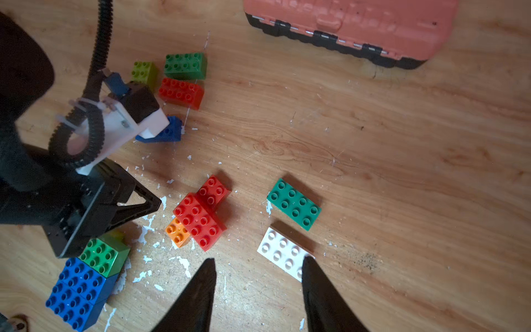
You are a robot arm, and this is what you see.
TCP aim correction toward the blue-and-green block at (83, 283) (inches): left 8.9; down 5.8
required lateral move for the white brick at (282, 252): right
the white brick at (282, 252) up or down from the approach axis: down
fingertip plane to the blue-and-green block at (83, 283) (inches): 3.3
